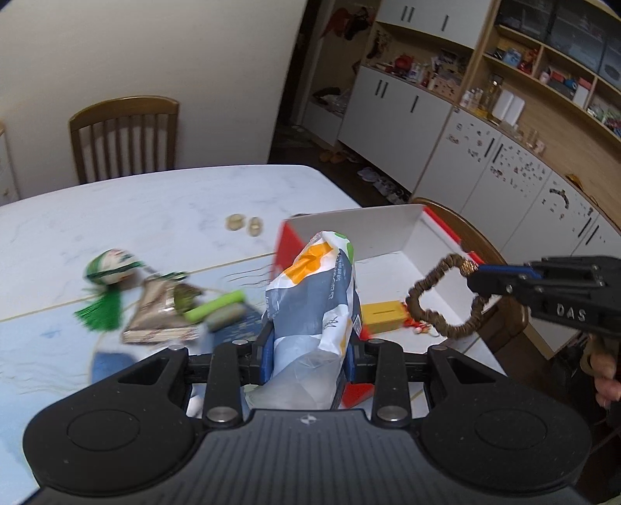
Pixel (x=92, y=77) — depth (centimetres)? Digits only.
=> 70.1
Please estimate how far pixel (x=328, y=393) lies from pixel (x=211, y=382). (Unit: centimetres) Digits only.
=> 4.9
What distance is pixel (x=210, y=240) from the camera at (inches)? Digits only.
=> 17.4
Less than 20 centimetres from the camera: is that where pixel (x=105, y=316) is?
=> no
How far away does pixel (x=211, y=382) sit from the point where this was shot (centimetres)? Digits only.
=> 7.3
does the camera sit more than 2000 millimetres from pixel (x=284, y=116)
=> yes
